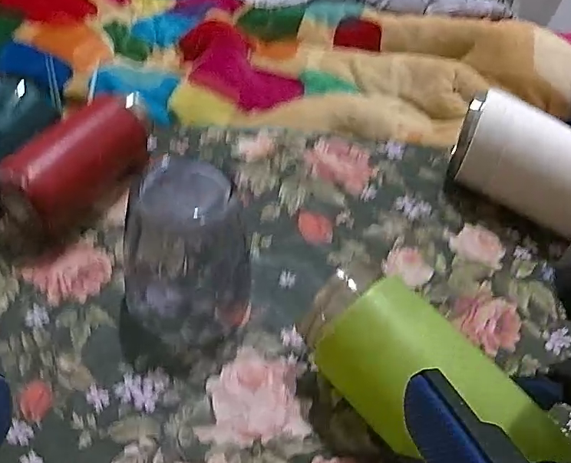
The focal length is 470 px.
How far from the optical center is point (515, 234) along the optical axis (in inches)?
14.01

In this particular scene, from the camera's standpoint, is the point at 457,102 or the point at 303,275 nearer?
the point at 303,275

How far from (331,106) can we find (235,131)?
0.233m

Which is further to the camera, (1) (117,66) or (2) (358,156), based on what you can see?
(1) (117,66)

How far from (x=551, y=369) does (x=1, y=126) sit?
36.7 cm

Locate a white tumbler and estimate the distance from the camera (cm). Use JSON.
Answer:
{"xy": [538, 172], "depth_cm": 32.3}

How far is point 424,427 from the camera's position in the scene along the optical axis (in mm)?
104

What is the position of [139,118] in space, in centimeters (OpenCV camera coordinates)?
(-10.4, -8.3, 32.5)

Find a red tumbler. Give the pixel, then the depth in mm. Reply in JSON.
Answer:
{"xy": [74, 165], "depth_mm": 280}

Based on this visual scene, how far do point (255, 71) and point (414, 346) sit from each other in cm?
55.0

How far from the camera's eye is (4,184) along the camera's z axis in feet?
0.830

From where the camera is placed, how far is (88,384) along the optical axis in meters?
0.227

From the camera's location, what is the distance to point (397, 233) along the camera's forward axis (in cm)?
33.6

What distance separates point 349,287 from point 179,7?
0.784m

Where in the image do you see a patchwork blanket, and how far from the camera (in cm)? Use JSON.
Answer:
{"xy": [208, 31], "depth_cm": 68.0}

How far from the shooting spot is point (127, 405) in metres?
0.223

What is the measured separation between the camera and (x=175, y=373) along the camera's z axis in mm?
240

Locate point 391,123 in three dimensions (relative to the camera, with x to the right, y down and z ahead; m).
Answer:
(0.143, -0.142, 0.610)

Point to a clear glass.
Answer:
[189,264]

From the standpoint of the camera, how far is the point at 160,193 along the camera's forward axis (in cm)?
21.8

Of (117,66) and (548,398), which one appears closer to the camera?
(548,398)
